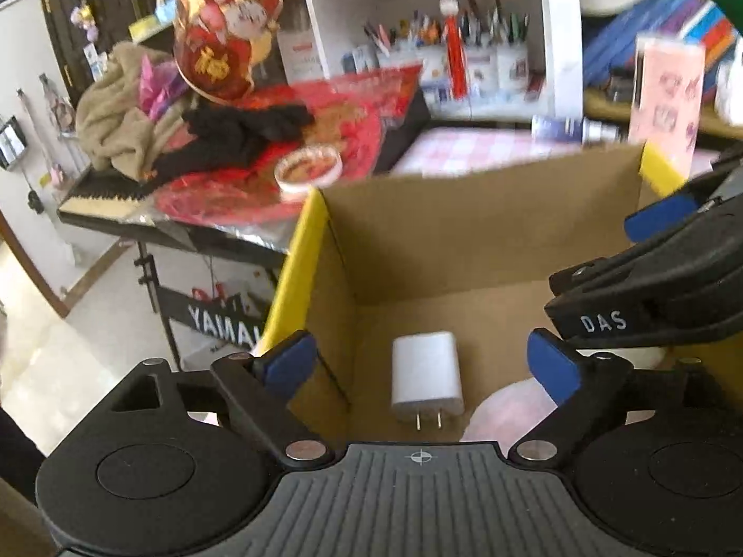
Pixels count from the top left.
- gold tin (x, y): Not found.
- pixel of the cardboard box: (475, 240)
